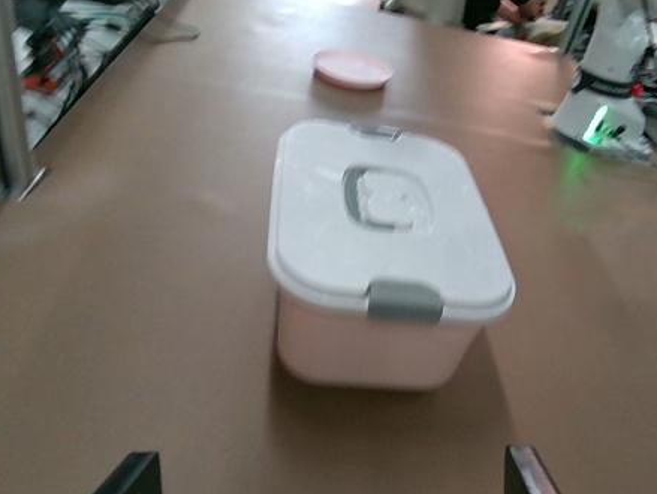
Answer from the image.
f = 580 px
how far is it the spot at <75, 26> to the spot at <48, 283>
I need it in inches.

about 27.4 inches

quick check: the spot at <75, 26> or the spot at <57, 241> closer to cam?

the spot at <57, 241>

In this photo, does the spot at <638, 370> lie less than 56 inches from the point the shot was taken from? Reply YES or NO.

YES

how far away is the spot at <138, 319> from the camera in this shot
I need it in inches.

about 25.1 inches

